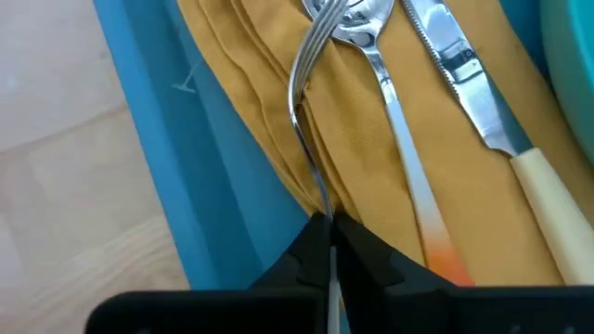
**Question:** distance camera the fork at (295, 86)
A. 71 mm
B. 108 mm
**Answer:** B.

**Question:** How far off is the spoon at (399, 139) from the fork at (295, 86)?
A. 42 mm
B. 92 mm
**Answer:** A.

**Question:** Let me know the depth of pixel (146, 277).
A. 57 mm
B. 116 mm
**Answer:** B.

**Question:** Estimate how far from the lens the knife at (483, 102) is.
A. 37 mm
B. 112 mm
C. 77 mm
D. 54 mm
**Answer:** B.

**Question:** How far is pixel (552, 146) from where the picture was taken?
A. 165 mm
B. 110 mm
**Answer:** B.

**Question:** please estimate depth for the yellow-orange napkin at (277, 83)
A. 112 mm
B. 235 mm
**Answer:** A.

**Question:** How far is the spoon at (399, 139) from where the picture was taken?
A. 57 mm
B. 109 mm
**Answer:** B.

